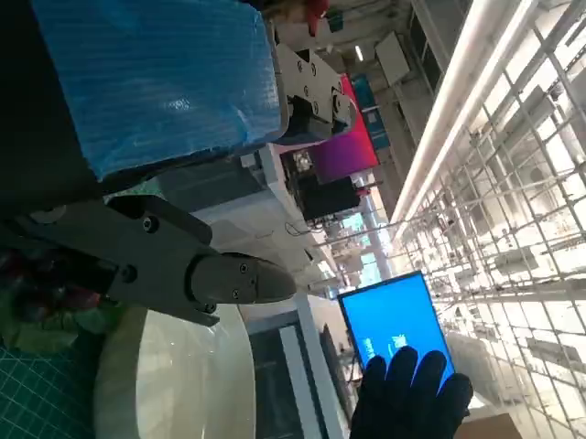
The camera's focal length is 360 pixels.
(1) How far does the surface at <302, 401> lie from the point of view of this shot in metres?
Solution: 1.24 meters
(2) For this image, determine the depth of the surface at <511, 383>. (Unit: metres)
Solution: 5.10 meters
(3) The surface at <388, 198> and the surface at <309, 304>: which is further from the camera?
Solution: the surface at <388, 198>
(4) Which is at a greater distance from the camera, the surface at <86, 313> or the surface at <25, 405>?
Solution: the surface at <86, 313>
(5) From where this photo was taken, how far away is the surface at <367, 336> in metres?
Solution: 1.37 meters
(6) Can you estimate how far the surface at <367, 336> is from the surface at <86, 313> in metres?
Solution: 1.25 meters
